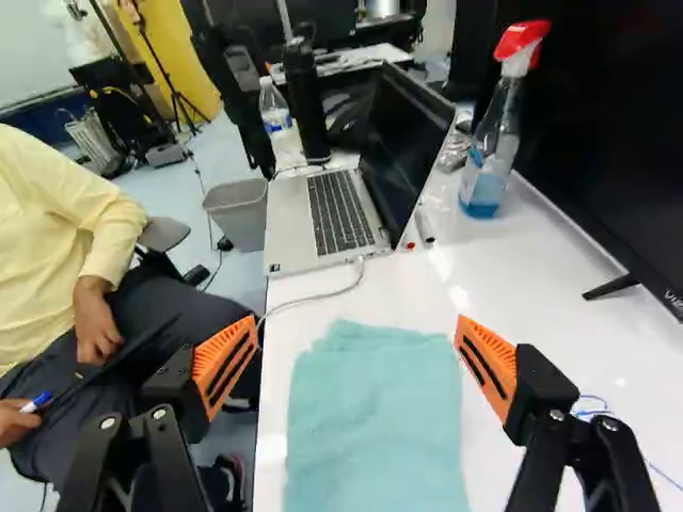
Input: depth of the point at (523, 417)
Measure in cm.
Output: 11.0 centimetres
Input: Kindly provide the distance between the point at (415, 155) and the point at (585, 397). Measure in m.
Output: 0.359 metres
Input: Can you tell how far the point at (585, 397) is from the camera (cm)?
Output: 26.8 centimetres
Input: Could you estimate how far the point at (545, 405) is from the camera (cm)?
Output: 10.6 centimetres
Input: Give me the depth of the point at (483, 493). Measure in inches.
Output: 9.0 inches
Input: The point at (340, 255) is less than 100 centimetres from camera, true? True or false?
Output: true
